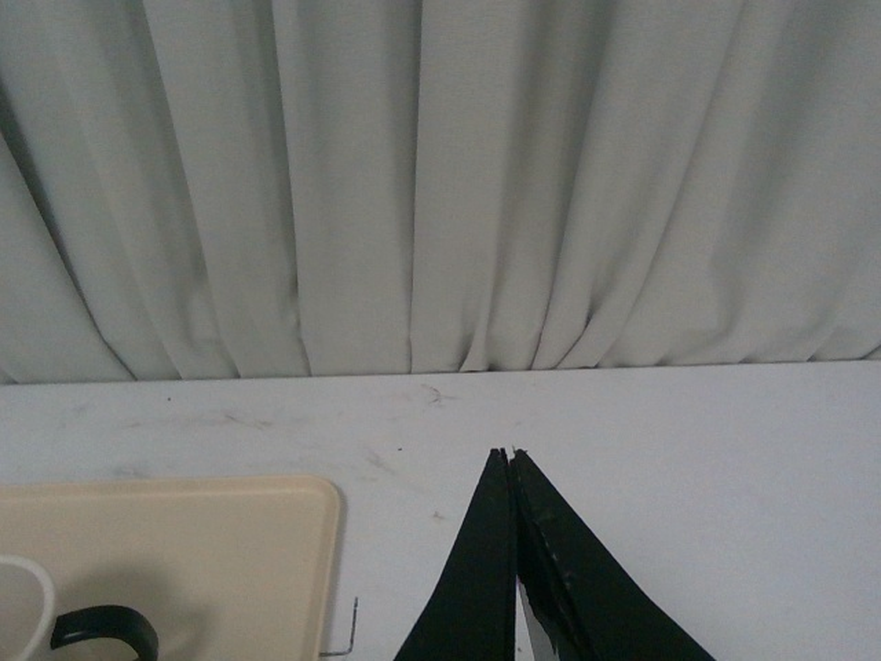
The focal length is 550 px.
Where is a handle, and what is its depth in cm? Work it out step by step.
Pixel: (120, 623)
Opposite edges: (55, 623), (157, 636)
Size in pixels = sqrt((157 - 55)^2 + (636 - 623)^2) = 103 px
True size ≈ 4.8 cm
Distance from the camera = focal length * true size / size in pixels = 550 * 4.8 / 103 = 25.6 cm
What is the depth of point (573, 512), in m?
0.08
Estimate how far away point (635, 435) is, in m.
0.49
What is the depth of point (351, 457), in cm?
47.2
